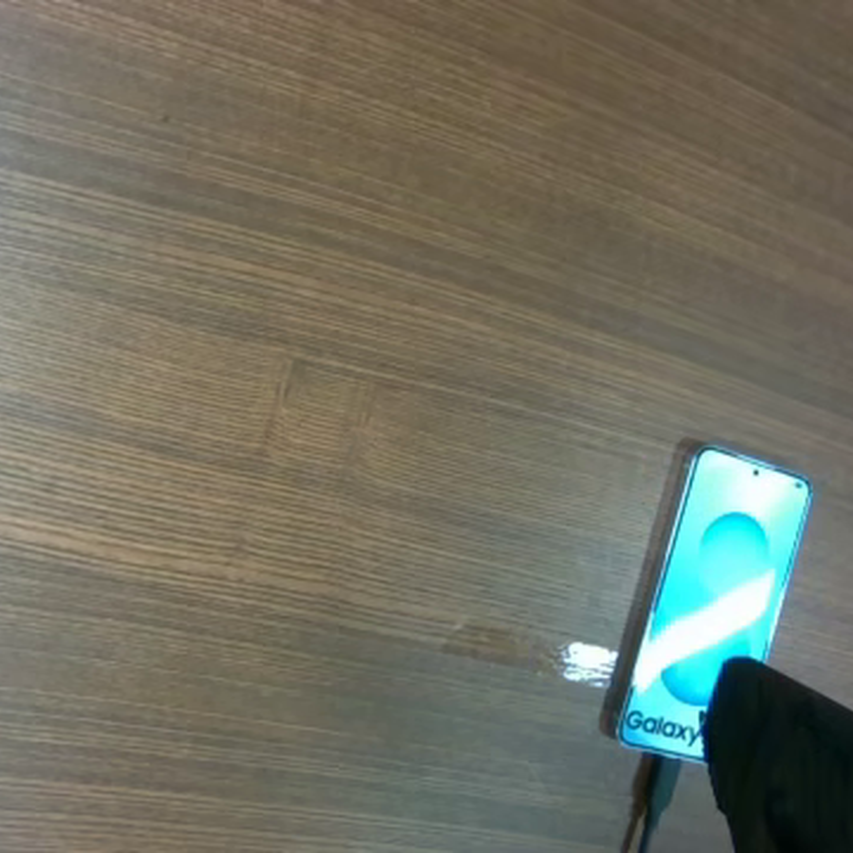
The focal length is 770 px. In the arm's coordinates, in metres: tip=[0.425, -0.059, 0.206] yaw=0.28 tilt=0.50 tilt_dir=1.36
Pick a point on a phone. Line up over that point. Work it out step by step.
Phone: pixel (742, 510)
Where the gripper would land: (200, 500)
Error right in the image ≈ 0.255 m
Error up in the image ≈ -0.008 m
Image right, in the arm's axes = (cos(yaw), sin(yaw)) = (cos(0.28), sin(0.28)) = (0.961, 0.276)
Image up, in the arm's axes = (-sin(yaw), cos(yaw)) = (-0.276, 0.961)
Move = error right × image right + error up × image up = 0.255 × (0.961, 0.276) + (-0.008) × (-0.276, 0.961) = (0.247, 0.063) m
New position = tip + move = (0.425, -0.059) + (0.247, 0.063) = (0.672, 0.004) m
Distance to move = √(0.247² + 0.063²) = 0.255 m
Lined up to begin with (within 0.02 m)? 0.255 ≥ 0.02, so no
